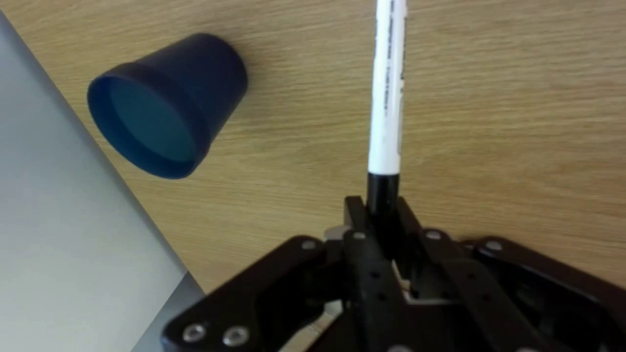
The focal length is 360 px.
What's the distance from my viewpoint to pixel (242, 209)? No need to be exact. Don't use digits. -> fifteen inches
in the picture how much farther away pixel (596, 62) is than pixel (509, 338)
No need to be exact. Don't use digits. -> four inches
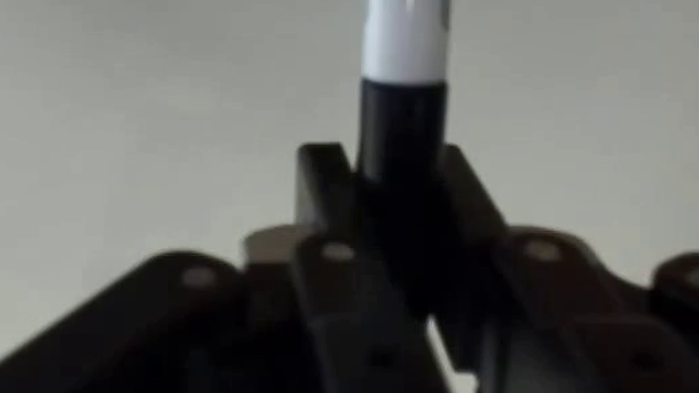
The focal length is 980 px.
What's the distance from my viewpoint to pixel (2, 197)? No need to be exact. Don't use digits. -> nineteen inches
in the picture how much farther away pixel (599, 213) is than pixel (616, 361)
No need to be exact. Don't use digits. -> twenty-one inches
